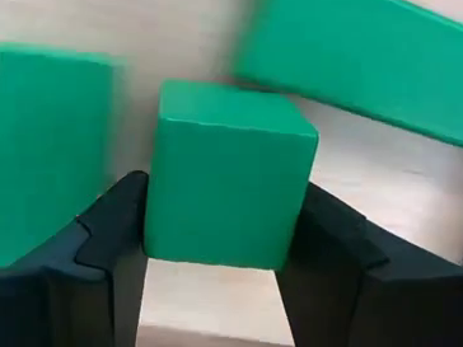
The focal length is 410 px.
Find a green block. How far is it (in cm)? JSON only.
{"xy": [235, 136], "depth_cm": 7.5}
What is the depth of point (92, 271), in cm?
5.8
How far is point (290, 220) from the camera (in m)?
0.08
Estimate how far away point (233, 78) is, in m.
0.11
